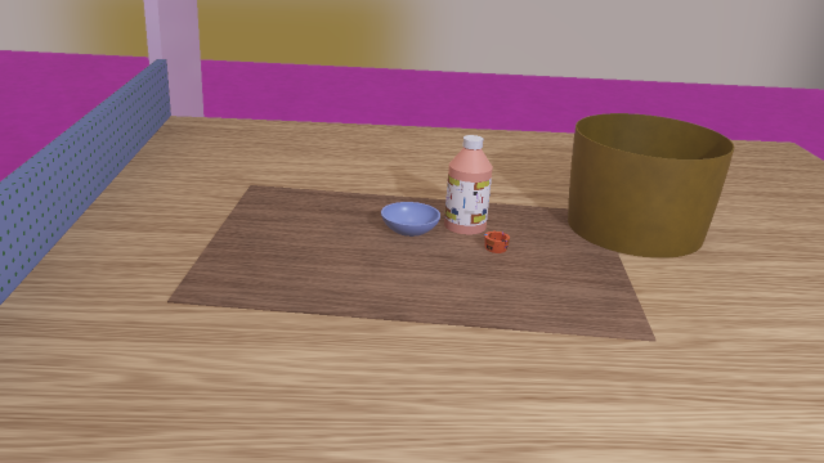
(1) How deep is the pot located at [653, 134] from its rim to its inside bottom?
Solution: approximately 15.6 centimeters
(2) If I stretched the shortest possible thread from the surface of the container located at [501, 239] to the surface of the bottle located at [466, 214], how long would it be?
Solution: approximately 3.7 centimeters
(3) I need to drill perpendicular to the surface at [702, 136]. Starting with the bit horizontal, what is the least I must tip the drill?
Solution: approximately 1 degree
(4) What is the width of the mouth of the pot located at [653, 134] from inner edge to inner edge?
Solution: approximately 23.4 centimeters
